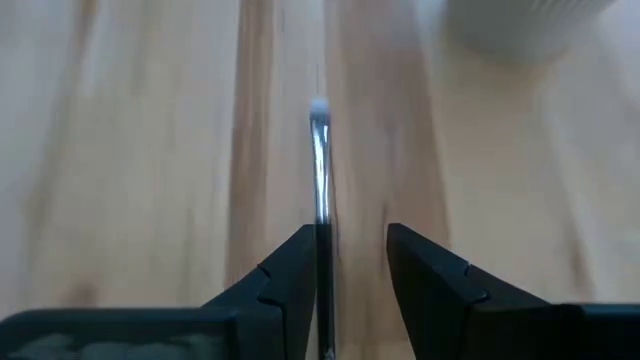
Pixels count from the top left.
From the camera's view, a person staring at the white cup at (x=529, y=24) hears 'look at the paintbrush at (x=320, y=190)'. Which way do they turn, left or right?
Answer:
left
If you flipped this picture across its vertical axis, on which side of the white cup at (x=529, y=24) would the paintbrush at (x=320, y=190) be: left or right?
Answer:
right
